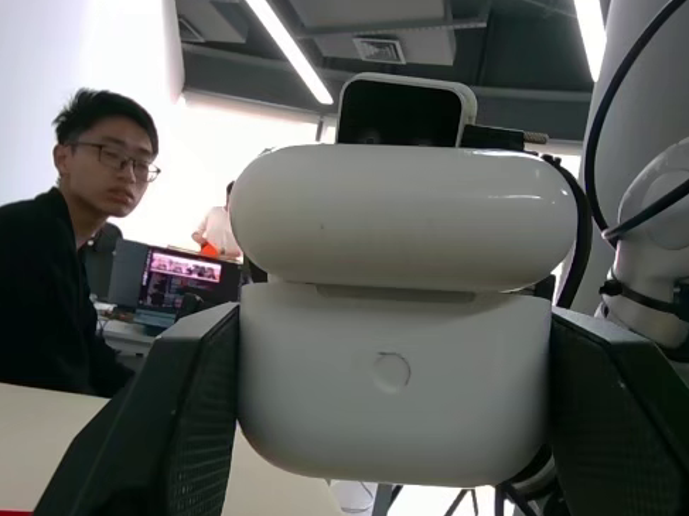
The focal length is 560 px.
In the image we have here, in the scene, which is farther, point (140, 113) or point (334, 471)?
point (140, 113)

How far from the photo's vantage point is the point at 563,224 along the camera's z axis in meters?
0.08

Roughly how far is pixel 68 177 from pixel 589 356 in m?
1.05

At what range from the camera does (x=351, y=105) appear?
0.21 metres

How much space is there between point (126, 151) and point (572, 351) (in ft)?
3.30

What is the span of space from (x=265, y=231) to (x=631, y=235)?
29.5 centimetres

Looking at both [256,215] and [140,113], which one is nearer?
[256,215]

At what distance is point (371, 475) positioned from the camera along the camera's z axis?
8.6cm

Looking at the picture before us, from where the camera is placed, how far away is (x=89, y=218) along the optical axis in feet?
3.25

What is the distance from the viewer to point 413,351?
3.40 inches

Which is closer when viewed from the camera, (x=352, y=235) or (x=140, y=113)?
(x=352, y=235)

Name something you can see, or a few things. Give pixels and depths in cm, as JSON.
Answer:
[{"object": "white case", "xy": [401, 330], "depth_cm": 8.7}]

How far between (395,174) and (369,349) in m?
0.03

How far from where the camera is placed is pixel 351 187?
80 mm

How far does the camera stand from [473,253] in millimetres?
78

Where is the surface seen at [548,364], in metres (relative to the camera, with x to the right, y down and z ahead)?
(0.033, 0.017, 0.090)

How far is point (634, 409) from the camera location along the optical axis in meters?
0.07

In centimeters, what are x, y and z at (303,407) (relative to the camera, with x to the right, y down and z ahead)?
(-0.7, 2.4, 8.7)
